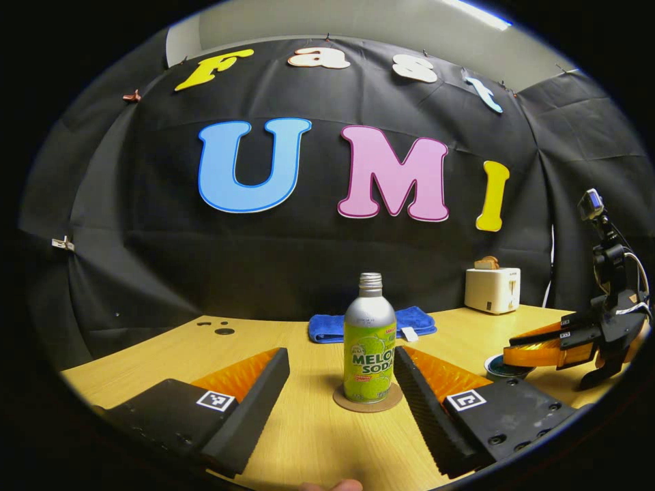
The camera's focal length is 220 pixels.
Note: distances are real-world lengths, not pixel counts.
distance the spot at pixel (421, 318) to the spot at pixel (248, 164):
623 mm
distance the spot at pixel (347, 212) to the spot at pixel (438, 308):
436 mm
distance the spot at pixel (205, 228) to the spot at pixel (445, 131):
783 mm
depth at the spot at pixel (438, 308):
586 mm
